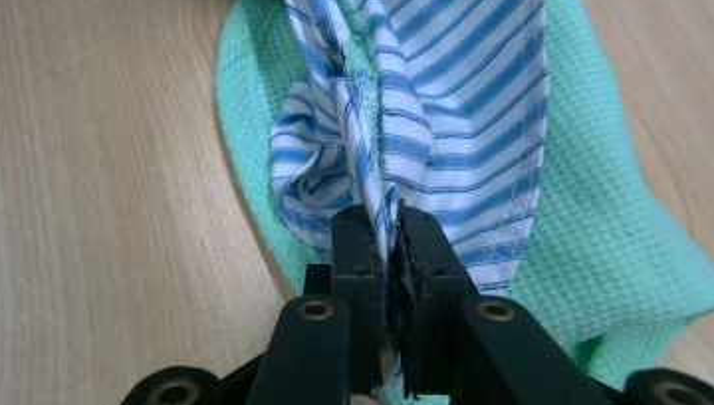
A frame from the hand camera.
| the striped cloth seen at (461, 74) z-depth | 0.125 m |
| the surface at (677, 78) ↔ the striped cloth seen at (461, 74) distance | 0.126 m |
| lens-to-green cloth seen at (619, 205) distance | 0.129 m |
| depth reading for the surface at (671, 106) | 0.181 m |
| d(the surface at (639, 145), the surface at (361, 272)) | 0.146 m |
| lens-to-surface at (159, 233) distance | 0.109 m |
